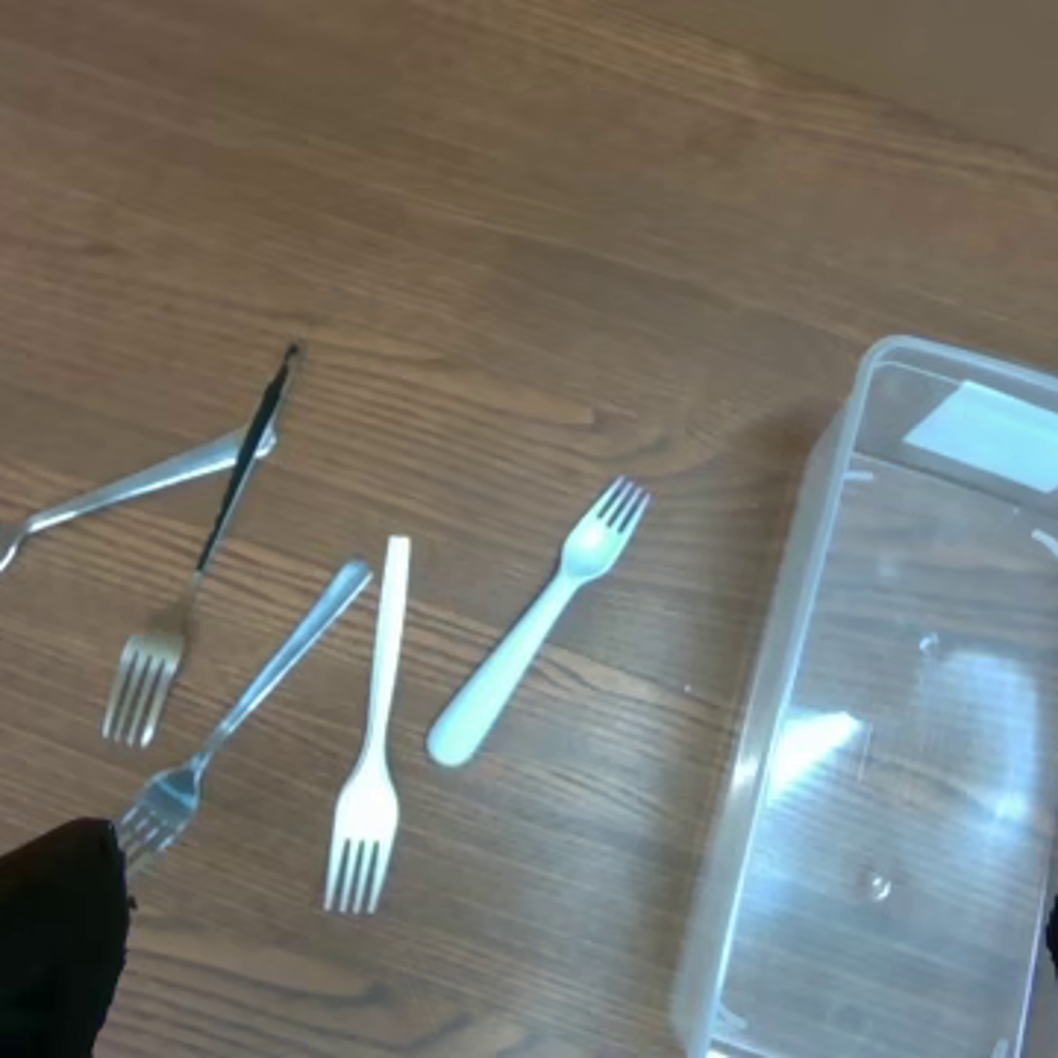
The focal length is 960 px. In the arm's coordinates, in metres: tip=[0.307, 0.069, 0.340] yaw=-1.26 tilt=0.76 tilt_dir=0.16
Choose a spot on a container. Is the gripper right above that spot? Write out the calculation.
Container: at (997, 671)
Going straight down, the gripper lands at: (481, 832)
Gap right in the image ~ 0.253 m
Gap up in the image ~ 0.078 m
Image right, in the arm's axes = (cos(yaw), sin(yaw)) = (cos(-1.26), sin(-1.26)) = (0.306, -0.952)
Image up, in the arm's axes = (-sin(yaw), cos(yaw)) = (0.952, 0.306)
Move = gap right * image right + gap up * image up = 0.253 * (0.306, -0.952) + 0.078 * (0.952, 0.306) = (0.152, -0.217) m
Target = tip + move = (0.307, 0.069) + (0.152, -0.217) = (0.459, -0.148) m
Distance to move = sqrt(0.152**2 + (-0.217)**2) = 0.265 m
Lined up (within 0.02 m)? 0.265 >= 0.02, so no
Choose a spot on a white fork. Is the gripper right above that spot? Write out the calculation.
White fork: at (365, 806)
Going straight down, the gripper lands at: (481, 832)
Gap right in the image ~ -0.051 m
Gap up in the image ~ 0.010 m
Image right, in the arm's axes = (cos(yaw), sin(yaw)) = (cos(-1.26), sin(-1.26)) = (0.306, -0.952)
Image up, in the arm's axes = (-sin(yaw), cos(yaw)) = (0.952, 0.306)
Move = gap right * image right + gap up * image up = -0.051 * (0.306, -0.952) + 0.010 * (0.952, 0.306) = (-0.006, 0.052) m
Target = tip + move = (0.307, 0.069) + (-0.006, 0.052) = (0.301, 0.121) m
Distance to move = sqrt((-0.006)**2 + 0.052**2) = 0.052 m
Lined up (within 0.02 m)? 0.052 >= 0.02, so no
